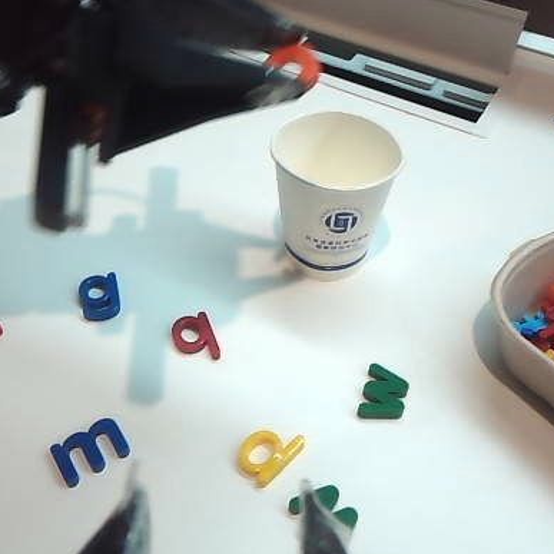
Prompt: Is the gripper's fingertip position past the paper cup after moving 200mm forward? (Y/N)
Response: N

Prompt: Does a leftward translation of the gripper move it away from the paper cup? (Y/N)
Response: Y

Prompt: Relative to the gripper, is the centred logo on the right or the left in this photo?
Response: right

